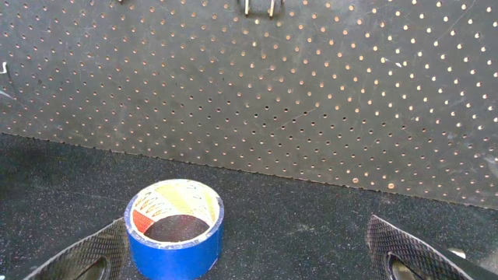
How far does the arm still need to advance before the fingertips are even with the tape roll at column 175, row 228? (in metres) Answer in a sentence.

The gripper's remaining advance to be level with the tape roll at column 175, row 228 is 0.129 metres.

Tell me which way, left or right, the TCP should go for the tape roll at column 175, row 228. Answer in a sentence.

Horizontally, the tape roll at column 175, row 228 is offset from the gripper to the left.

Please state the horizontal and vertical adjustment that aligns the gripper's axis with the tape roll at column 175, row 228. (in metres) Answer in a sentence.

To line the gripper up with the tape roll at column 175, row 228 in its own frame, it should move 0.083 metres to the left and 0.145 metres down.

